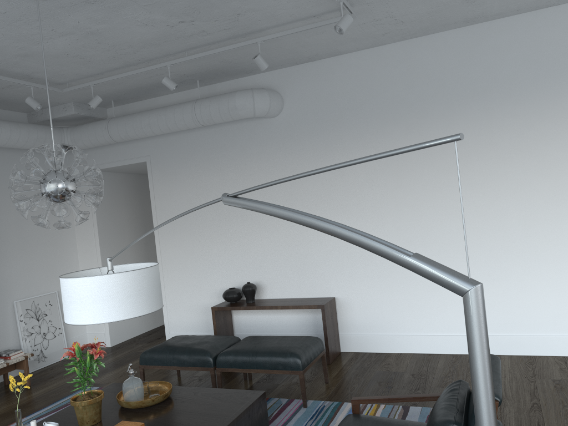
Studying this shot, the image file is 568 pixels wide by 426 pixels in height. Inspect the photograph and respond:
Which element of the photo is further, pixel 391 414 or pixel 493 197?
pixel 493 197

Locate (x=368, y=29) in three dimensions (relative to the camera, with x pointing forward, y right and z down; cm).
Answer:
(457, 79, -171)

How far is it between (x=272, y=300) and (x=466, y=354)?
2.11m

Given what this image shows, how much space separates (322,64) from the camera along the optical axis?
5374 mm

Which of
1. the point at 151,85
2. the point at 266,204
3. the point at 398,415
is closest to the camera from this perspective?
the point at 266,204

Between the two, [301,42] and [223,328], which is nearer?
[301,42]

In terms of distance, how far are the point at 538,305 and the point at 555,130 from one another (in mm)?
1644

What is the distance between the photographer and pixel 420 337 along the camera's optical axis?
510cm

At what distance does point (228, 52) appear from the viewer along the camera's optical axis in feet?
15.8

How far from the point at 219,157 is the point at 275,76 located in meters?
1.17

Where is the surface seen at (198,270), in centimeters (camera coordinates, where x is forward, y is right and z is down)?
(615, -107, 72)

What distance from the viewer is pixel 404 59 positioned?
5.03 meters

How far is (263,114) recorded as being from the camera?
17.8 ft

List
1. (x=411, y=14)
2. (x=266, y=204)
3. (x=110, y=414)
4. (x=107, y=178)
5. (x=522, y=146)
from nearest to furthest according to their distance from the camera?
(x=266, y=204), (x=110, y=414), (x=411, y=14), (x=522, y=146), (x=107, y=178)

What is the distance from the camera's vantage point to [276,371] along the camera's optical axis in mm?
4110

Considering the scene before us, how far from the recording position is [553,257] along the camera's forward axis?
4.60 meters

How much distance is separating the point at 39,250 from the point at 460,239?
512cm

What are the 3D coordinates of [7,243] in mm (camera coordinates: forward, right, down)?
(5937, -3337, 365)

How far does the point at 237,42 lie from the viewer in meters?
4.55

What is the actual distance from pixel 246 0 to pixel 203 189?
282 cm

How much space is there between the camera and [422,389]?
4171mm

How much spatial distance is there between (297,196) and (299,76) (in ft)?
4.40
